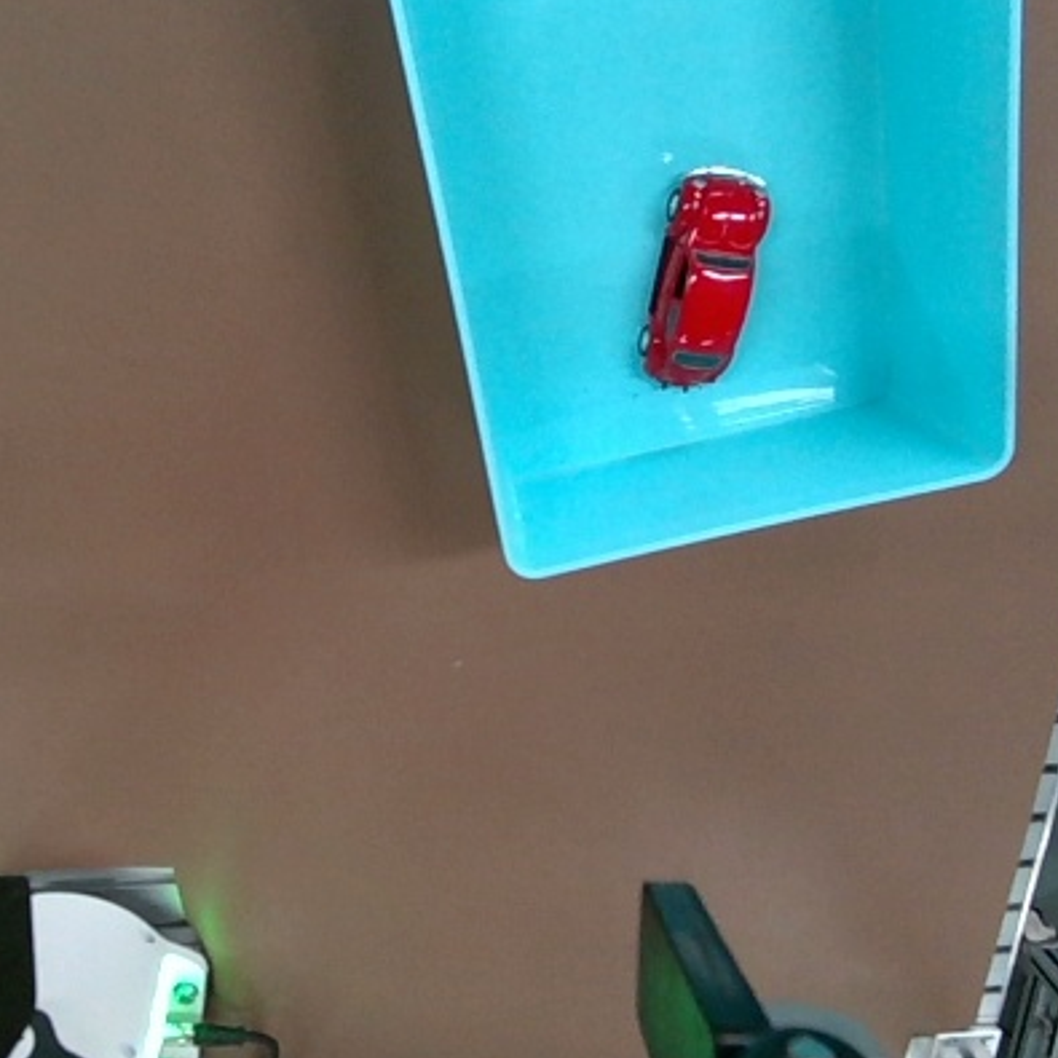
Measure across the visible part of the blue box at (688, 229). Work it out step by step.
True span ≈ 25.9 cm
Opposite edges: (440, 229), (1016, 229)
Span in the image = 1016 - 440 = 576 px
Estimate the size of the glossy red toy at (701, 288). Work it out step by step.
True span ≈ 10.9 cm
Opposite edges: (682, 387), (726, 169)
Span in the image = sqrt((726 - 682)^2 + (387 - 169)^2) = 222 px
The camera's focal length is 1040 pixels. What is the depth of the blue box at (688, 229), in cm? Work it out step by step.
Distance = focal length * true span / span in the image = 1040 * 25.9 / 576 = 46.8 cm
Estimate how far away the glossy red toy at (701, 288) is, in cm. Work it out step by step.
Distance = focal length * true span / span in the image = 1040 * 10.9 / 222 = 51.1 cm
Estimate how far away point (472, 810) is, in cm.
66.7
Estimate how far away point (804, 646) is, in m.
0.631
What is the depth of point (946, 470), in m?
0.489
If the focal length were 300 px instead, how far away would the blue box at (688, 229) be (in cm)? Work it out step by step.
Distance = focal length * true span / span in the image = 300 * 25.9 / 576 = 13.5 cm
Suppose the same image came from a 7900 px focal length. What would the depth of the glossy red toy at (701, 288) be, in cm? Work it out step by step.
Distance = focal length * true span / span in the image = 7900 * 10.9 / 222 = 387.9 cm
